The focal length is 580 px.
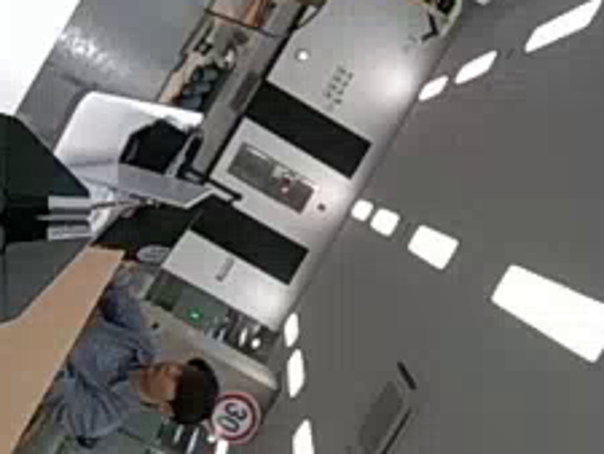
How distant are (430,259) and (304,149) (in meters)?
4.910

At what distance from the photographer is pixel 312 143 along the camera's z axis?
31.717ft

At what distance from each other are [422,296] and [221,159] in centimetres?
565.4

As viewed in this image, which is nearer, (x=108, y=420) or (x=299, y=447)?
(x=108, y=420)

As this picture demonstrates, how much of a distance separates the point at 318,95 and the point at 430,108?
81.26 inches

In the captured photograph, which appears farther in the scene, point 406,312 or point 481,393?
point 406,312

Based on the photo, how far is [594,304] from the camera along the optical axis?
2.783m

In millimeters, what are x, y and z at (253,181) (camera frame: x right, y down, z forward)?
(-802, -768, 9779)

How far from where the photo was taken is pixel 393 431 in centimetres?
408.0

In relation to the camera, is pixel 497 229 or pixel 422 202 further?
pixel 422 202

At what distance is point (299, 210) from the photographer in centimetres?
981.2

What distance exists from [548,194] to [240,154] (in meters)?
6.601

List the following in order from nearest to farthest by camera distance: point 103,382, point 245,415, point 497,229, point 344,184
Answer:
point 103,382
point 497,229
point 245,415
point 344,184

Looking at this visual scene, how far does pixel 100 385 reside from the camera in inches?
73.71

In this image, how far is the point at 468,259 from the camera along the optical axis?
14.544 ft

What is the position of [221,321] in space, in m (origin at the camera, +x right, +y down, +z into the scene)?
(-1.363, 1.600, 9.986)

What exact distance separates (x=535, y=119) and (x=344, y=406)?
117.47 inches

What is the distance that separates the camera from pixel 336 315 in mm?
7191

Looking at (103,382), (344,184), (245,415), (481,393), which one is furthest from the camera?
(344,184)

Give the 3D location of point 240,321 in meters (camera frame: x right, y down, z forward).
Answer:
(-1.044, 1.601, 9.984)

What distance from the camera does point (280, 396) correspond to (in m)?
7.626

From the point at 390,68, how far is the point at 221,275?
4457 mm

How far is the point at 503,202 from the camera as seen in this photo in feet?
14.363
